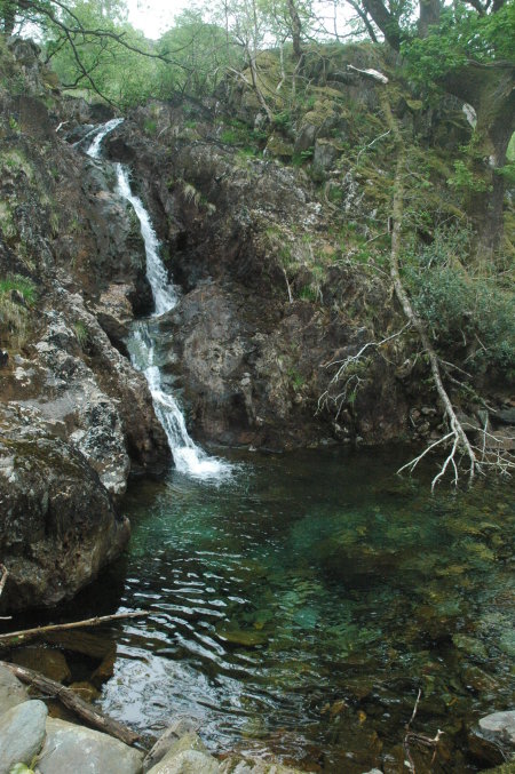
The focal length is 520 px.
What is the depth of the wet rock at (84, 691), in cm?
428.9
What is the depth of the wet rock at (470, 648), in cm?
518.0
